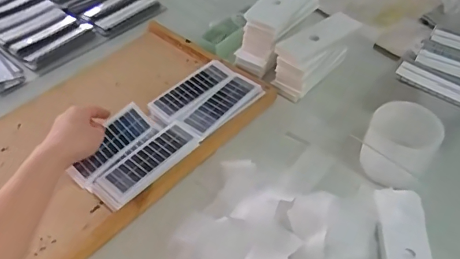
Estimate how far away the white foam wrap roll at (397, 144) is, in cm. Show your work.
Edges: (421, 105), (377, 182)
Real size: about 11.8 cm
Apparent size = sqrt((421 - 377)^2 + (182 - 105)^2) = 89 px
Focal length: about 440 px
Depth = focal length * real size / apparent size = 440 * 11.8 / 89 = 58.3 cm
